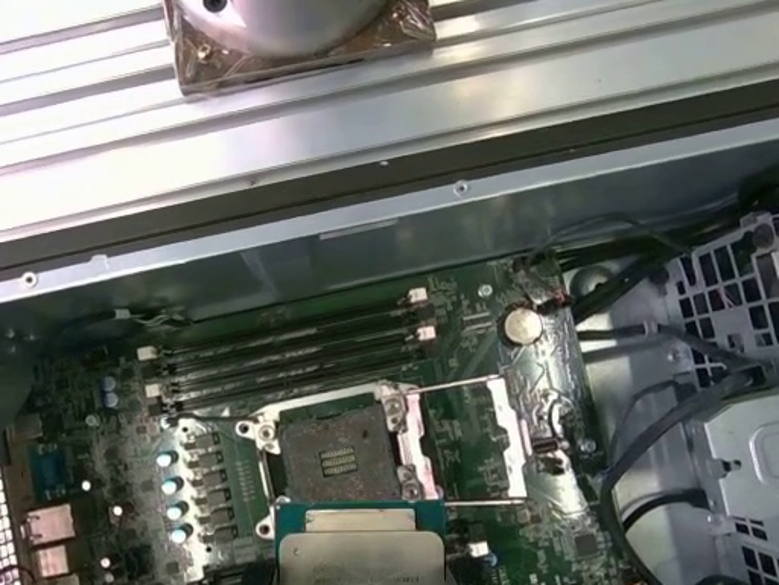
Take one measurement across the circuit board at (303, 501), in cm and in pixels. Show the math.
True size: about 28.7 cm
Opposite edges: (67, 550), (597, 442)
Apparent size = sqrt((597 - 67)^2 + (550 - 442)^2) = 541 px
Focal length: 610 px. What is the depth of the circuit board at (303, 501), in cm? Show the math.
Distance = focal length * true size / apparent size = 610 * 28.7 / 541 = 32.4 cm
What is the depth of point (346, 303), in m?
0.334
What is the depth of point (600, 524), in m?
0.324
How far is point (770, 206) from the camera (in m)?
0.268
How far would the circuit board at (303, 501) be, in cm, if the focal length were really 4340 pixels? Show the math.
Distance = focal length * true size / apparent size = 4340 * 28.7 / 541 = 230.2 cm
